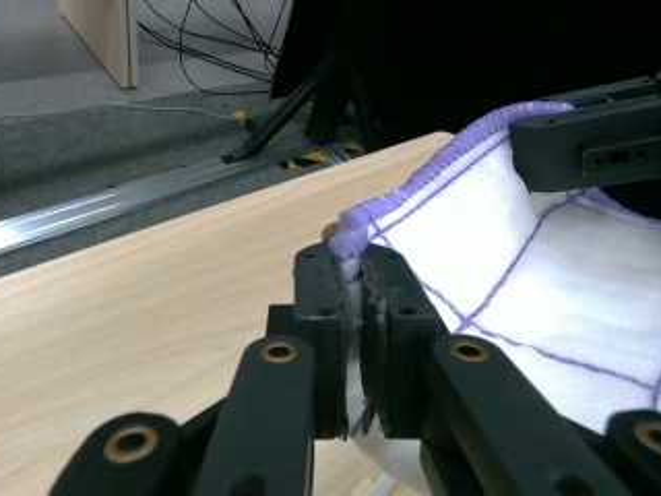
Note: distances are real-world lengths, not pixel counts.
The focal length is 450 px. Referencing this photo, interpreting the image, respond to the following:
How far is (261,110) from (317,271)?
62.73 inches

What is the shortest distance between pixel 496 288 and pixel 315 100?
4.581 feet

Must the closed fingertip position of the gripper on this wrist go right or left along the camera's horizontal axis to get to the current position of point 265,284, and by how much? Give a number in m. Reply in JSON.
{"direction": "left", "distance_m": 0.052}

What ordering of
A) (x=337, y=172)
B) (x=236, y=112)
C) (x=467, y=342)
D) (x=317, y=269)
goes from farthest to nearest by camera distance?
1. (x=236, y=112)
2. (x=337, y=172)
3. (x=317, y=269)
4. (x=467, y=342)

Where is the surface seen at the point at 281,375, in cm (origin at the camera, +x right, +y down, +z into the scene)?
(-0.7, 1.8, 6.4)

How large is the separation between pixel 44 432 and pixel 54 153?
118.8 cm

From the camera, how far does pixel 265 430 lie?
2.09 inches

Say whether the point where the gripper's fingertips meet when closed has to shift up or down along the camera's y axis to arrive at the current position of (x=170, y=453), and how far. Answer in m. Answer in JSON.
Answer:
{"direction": "down", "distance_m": 0.017}

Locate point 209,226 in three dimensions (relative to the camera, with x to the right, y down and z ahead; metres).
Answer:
(-0.095, -0.017, 0.349)

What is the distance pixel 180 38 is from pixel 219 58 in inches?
7.45

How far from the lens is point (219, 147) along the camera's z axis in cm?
140.2

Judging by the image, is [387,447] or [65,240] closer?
[387,447]

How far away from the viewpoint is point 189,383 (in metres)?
0.264

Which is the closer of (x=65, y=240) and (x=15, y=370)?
(x=15, y=370)

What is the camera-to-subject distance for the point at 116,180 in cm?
119.4

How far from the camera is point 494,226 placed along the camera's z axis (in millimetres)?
131

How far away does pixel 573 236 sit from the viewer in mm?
136

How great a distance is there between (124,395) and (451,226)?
214mm

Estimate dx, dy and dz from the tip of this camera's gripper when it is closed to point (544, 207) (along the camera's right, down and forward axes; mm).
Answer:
(62, -20, 29)

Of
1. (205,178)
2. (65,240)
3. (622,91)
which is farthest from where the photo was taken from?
(205,178)

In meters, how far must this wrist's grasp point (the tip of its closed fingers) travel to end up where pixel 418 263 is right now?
0.019

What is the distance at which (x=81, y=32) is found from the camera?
5.070ft

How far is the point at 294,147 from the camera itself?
1.477 metres

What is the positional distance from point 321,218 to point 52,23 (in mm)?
1757

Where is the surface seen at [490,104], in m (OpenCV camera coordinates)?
(0.382, -0.345, 1.091)

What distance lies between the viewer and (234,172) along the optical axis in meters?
1.331
